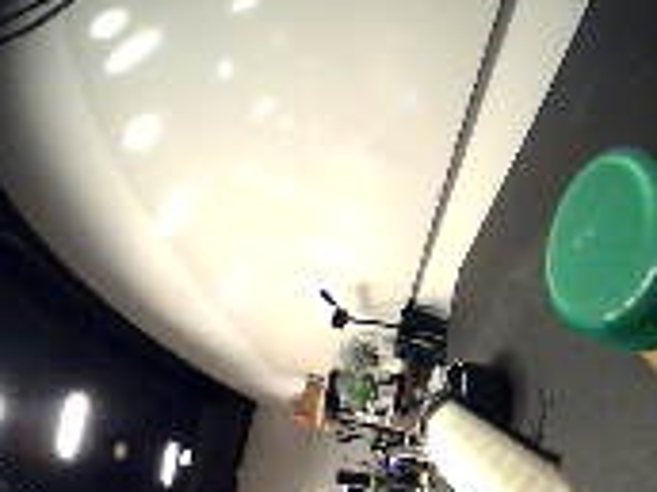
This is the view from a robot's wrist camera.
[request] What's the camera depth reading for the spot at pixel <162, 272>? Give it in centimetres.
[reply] Roughly 194.0 centimeters.
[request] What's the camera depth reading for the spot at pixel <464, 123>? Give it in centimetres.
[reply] Roughly 68.7 centimeters.
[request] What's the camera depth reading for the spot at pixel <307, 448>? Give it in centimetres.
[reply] Roughly 548.7 centimeters.
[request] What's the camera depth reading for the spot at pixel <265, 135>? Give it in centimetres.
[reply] Roughly 91.7 centimeters.
